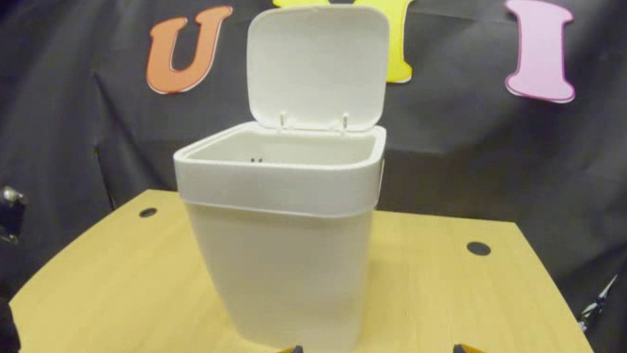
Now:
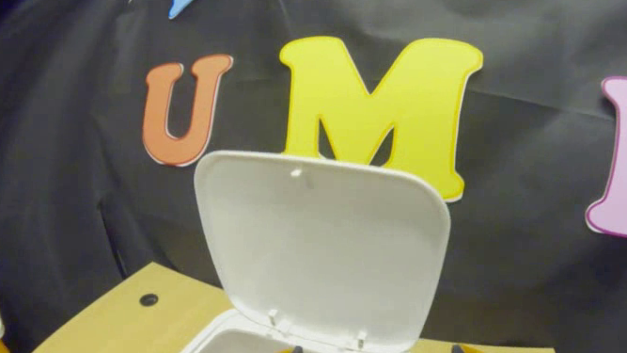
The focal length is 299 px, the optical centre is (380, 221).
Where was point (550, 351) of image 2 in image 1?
[512, 226]
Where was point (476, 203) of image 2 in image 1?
[420, 82]
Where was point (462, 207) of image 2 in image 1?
[411, 86]
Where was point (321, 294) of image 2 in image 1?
[319, 85]
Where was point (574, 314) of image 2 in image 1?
[523, 179]
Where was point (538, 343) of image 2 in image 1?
[497, 215]
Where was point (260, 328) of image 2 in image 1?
[272, 130]
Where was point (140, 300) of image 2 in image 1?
[139, 214]
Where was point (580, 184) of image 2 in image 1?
[498, 65]
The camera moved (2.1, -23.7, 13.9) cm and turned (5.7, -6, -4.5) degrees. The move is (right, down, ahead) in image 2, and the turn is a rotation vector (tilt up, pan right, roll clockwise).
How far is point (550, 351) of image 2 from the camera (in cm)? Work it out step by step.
Same point in image 1: (512, 226)
Lens distortion: too large to triangulate
Depth by eye ≈ 56.1 cm
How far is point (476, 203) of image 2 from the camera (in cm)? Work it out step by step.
Same point in image 1: (420, 82)
Lens distortion: too large to triangulate
Depth by eye ≈ 46.1 cm
